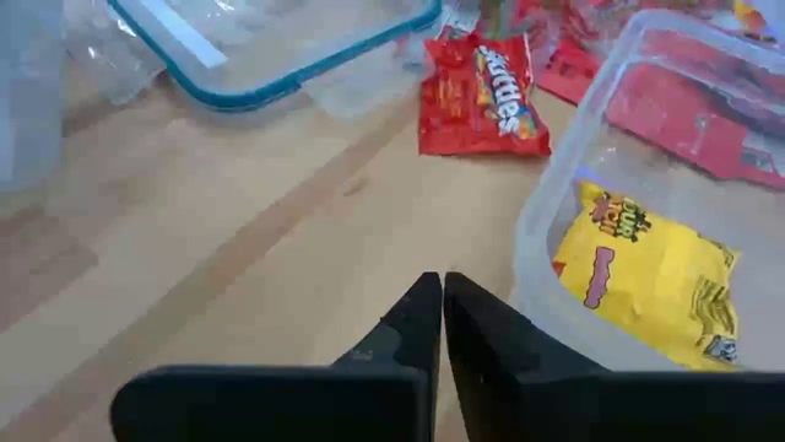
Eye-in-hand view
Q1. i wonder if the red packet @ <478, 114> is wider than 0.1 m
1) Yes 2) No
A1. 2

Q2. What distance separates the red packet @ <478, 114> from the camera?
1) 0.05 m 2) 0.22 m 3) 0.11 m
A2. 2

